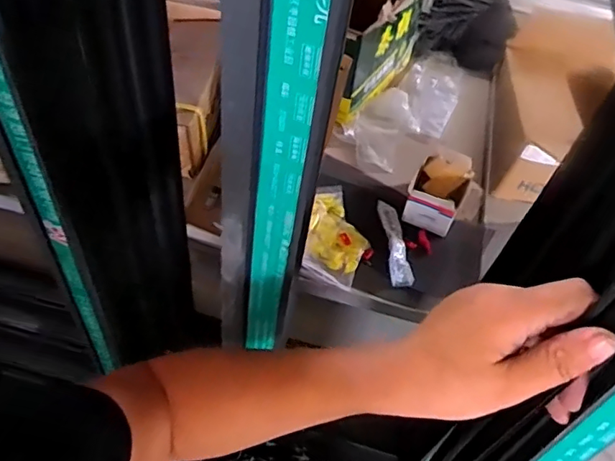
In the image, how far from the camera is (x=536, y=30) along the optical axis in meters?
1.26

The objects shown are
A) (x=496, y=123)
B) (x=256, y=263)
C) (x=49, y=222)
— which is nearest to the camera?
(x=256, y=263)

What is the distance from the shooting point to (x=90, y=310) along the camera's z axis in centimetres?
65.4

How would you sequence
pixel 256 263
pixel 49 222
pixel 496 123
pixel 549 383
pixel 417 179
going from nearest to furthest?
pixel 549 383 < pixel 256 263 < pixel 49 222 < pixel 417 179 < pixel 496 123

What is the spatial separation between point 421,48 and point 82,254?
3.530 ft

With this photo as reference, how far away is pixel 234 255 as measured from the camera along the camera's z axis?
392 mm

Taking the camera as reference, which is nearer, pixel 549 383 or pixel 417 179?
pixel 549 383

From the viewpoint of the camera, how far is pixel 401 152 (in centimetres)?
114.8

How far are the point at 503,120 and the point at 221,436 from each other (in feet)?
3.39

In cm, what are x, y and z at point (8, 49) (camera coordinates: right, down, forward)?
(-22.3, -13.5, 39.1)

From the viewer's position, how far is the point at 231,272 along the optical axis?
0.41 meters

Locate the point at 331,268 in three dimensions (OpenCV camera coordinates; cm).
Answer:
(4.4, 6.9, 96.3)

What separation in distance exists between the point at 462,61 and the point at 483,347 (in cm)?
121.9

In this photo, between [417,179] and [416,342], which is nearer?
[416,342]

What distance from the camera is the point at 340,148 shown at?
112.3 cm

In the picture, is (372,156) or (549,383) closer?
(549,383)

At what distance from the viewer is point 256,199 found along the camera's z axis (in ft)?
1.10

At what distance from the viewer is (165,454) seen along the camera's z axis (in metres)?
0.40

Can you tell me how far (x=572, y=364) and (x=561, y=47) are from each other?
3.916 ft

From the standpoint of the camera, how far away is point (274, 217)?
0.35 meters

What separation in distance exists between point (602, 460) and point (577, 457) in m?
0.78

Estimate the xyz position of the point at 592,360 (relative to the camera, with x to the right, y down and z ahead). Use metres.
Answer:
(0.147, 0.067, 0.269)

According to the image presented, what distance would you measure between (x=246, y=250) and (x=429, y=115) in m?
0.94
